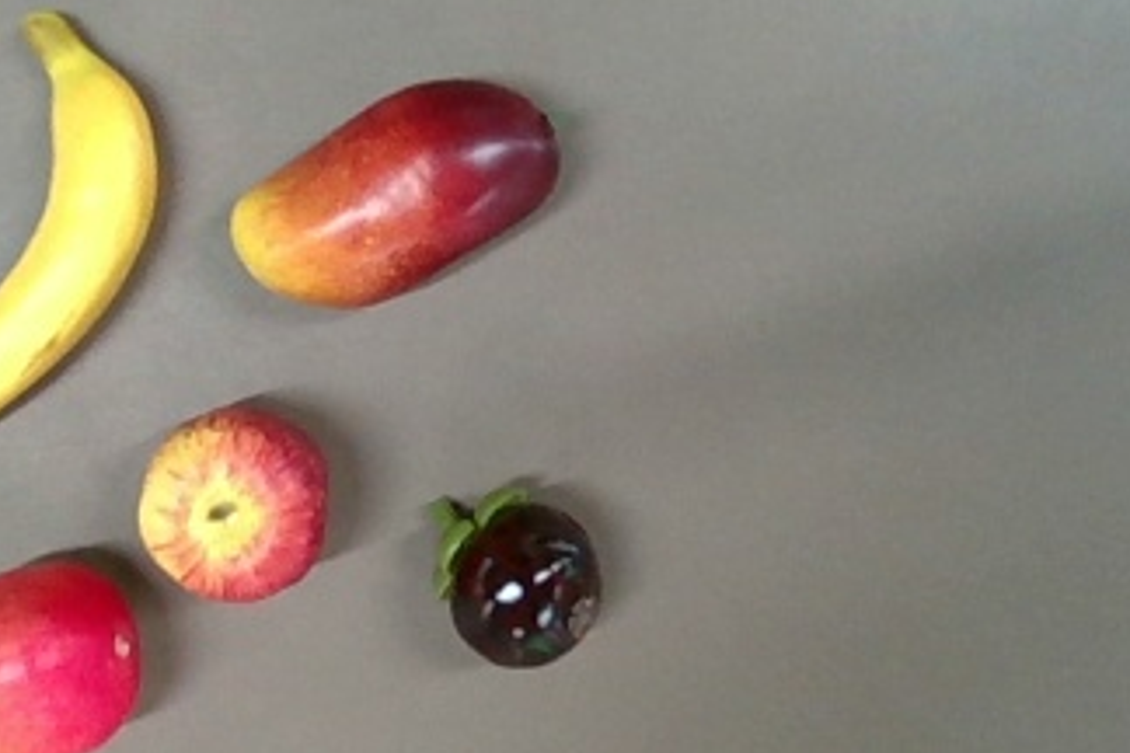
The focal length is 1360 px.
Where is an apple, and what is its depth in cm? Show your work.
Pixel: (235, 489)
Edge pixels: (233, 406), (233, 601)
Size in the image = 601 - 406 = 195 px
True size: about 7.0 cm
Depth = focal length * true size / size in the image = 1360 * 7.0 / 195 = 48.8 cm
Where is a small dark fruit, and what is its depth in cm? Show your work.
Pixel: (521, 583)
Edge pixels: (513, 489), (522, 666)
Size in the image = sqrt((522 - 513)^2 + (666 - 489)^2) = 177 px
True size: about 6.6 cm
Depth = focal length * true size / size in the image = 1360 * 6.6 / 177 = 50.7 cm
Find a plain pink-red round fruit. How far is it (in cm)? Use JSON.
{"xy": [33, 671], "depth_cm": 48.8}
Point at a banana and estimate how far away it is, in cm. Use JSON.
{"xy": [1, 350], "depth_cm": 50.6}
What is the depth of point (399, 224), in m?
0.471
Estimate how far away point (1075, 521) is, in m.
0.524
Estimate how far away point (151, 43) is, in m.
0.524
